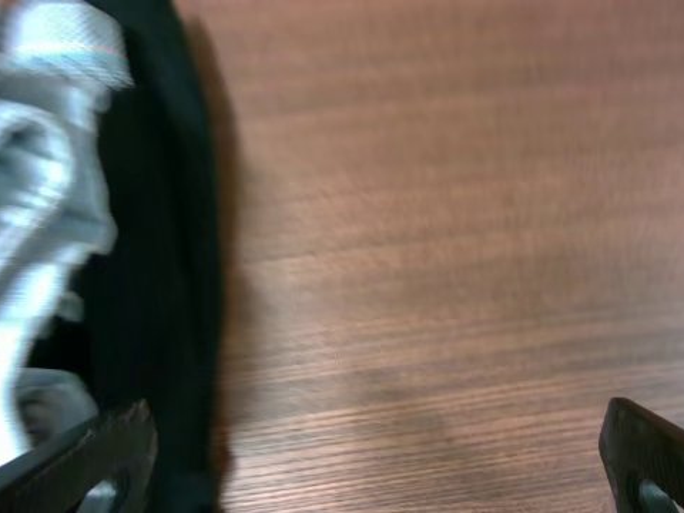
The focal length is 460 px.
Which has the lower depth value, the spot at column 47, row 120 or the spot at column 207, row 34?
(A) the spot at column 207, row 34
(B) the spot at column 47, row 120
(B) the spot at column 47, row 120
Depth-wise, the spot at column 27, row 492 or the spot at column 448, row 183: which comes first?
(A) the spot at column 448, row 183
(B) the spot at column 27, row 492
(B) the spot at column 27, row 492
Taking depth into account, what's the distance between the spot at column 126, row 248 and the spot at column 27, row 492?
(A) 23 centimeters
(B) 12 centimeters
(B) 12 centimeters
